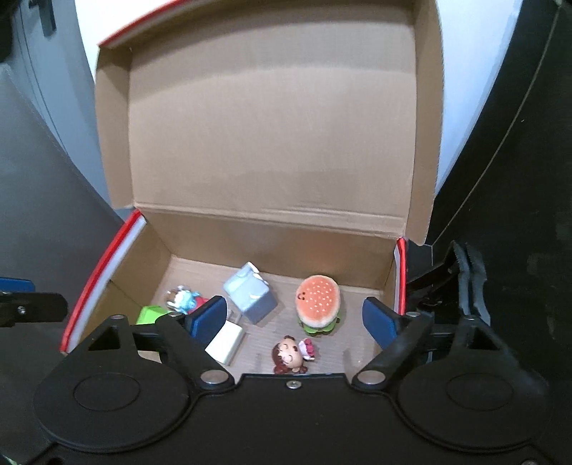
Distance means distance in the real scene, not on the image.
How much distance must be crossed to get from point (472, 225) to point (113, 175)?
0.415 m

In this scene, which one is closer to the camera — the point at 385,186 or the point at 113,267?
the point at 385,186

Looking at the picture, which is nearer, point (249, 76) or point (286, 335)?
point (249, 76)

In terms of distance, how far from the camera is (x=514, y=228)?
0.165m

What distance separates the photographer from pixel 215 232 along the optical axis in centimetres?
29.6

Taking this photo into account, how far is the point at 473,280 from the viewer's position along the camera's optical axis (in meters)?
0.151

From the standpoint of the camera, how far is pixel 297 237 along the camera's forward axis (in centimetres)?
25.9

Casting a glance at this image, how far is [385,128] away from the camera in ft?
0.628

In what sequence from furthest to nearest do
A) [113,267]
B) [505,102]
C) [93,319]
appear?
[113,267], [93,319], [505,102]

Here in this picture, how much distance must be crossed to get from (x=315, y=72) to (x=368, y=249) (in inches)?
6.45

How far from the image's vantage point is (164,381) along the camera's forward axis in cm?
5.0

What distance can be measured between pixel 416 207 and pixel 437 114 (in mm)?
76

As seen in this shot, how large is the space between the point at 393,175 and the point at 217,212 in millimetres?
172

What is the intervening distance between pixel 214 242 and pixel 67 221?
8.08 inches

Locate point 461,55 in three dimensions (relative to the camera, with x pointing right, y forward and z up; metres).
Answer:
(0.143, 0.159, 0.154)

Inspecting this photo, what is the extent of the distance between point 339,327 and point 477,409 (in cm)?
26.0

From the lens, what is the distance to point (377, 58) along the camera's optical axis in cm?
17.0

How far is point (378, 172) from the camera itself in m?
0.206

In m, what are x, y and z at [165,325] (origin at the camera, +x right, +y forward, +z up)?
(-0.045, 0.080, -0.031)

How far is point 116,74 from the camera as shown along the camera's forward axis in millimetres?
224

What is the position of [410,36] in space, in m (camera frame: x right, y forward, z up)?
(0.091, 0.154, 0.156)

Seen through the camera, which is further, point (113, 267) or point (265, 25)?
point (113, 267)

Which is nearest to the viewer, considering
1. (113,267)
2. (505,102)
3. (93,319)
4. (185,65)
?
(505,102)
